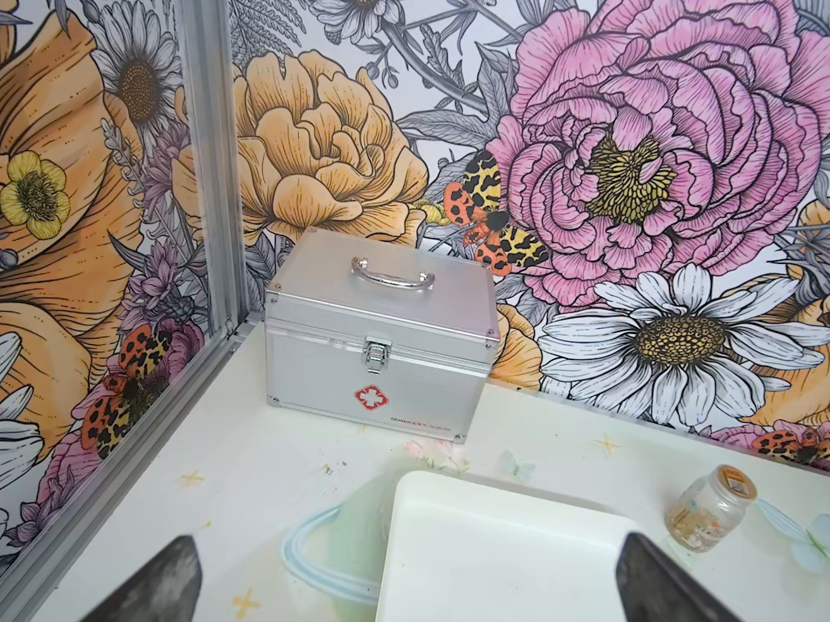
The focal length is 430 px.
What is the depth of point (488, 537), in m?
0.45
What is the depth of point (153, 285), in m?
0.50
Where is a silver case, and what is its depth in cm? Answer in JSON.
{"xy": [336, 315], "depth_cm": 44.9}
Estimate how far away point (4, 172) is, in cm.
31.0
